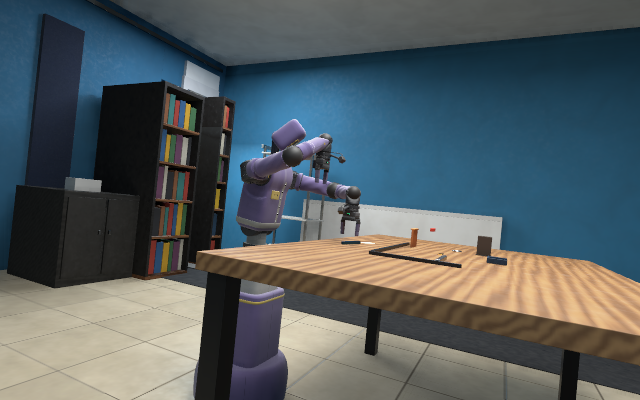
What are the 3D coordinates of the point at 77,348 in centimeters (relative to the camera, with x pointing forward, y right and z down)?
(212.6, -137.1, 84.0)

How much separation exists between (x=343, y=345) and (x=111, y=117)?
11.594ft

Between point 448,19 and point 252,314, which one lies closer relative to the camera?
point 252,314

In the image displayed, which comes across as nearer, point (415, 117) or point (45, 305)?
point (45, 305)

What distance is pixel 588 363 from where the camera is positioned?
265.9 cm

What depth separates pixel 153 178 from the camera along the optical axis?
3.850 m

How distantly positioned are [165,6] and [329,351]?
4282 mm

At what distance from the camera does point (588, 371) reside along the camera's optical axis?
2.508 meters

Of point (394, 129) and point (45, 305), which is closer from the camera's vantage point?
point (45, 305)

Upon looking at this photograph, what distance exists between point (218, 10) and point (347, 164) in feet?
8.151

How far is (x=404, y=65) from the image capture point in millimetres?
4965

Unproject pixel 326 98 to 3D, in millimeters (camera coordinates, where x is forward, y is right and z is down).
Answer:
(5444, 94, -1470)

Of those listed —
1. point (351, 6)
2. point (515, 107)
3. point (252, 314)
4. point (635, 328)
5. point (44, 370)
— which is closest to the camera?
point (635, 328)

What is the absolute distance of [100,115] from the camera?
428.1cm

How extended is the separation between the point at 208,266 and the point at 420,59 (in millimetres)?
4628

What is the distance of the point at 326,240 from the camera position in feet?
5.742

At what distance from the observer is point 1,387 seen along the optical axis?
5.462ft

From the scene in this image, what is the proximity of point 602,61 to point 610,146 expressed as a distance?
922 mm

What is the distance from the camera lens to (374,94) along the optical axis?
5127mm

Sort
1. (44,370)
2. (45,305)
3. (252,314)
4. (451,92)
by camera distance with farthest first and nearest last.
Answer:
(451,92), (45,305), (44,370), (252,314)

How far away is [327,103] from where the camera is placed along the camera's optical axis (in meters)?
5.433

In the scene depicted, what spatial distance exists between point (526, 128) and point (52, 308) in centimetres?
486.1

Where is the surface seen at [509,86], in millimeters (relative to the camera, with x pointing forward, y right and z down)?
(4402, 2219, -1329)
